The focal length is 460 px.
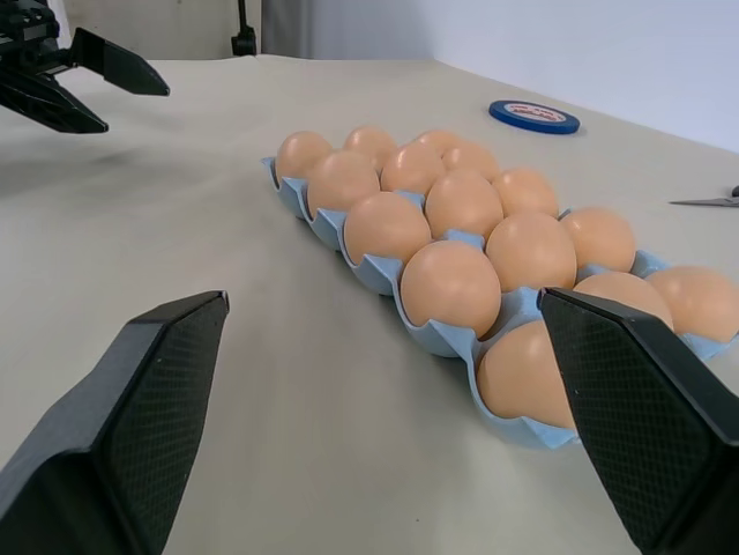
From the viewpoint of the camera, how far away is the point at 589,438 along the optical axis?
8.3 centimetres

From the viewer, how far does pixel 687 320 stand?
0.202 meters

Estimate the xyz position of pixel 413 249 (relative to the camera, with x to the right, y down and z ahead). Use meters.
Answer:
(0.025, -0.012, 0.221)

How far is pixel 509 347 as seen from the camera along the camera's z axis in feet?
0.573

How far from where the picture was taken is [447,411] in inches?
7.07

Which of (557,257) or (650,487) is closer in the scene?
(650,487)

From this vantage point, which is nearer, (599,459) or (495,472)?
(599,459)

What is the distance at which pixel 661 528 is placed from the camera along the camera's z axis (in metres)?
0.064

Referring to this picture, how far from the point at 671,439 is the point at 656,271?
19.8 cm

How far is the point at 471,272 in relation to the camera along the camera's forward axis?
0.194 metres

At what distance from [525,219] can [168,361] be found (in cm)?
20.0

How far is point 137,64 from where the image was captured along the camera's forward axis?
336 mm

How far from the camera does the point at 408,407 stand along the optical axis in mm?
180

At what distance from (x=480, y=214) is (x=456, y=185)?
0.072 ft

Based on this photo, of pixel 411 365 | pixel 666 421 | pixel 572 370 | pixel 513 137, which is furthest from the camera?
pixel 513 137

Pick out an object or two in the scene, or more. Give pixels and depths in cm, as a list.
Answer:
- carton wall [445,340]: 18.7 cm

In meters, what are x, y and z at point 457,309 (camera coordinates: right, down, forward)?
(0.039, 0.014, 0.188)

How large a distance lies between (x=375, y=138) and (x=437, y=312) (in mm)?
172
